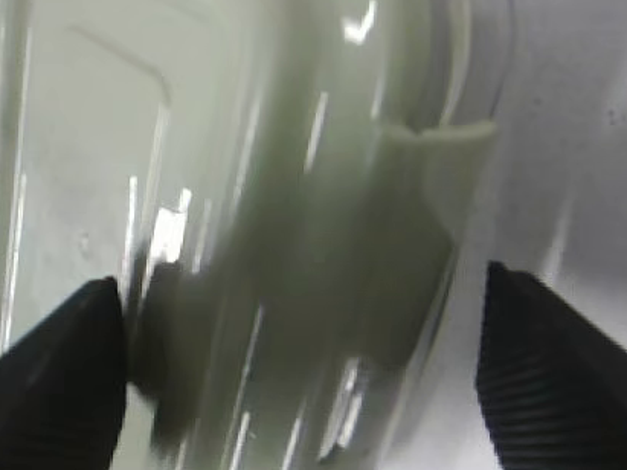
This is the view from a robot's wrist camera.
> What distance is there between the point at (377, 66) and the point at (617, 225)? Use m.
0.062
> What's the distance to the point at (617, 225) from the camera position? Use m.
0.128
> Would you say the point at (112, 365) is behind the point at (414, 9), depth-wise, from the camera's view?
Yes
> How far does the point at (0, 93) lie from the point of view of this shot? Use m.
0.137
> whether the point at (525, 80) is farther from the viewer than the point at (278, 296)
Yes
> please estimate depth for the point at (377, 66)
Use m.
0.088
